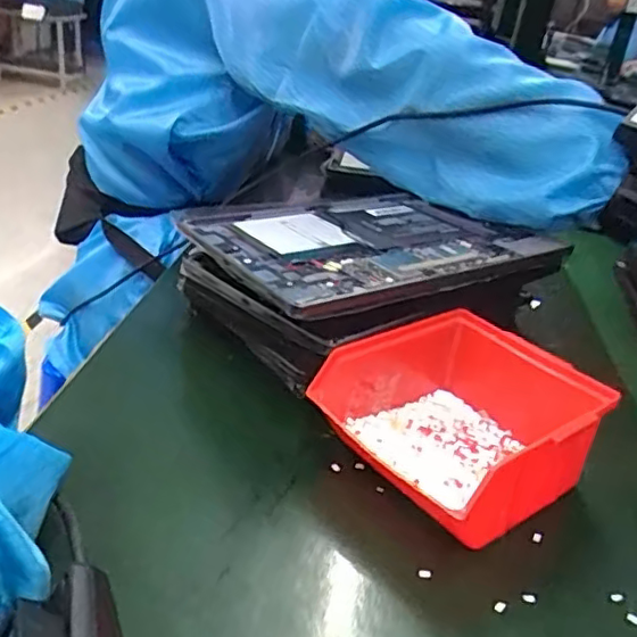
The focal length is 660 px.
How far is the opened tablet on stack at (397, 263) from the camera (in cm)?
51.2
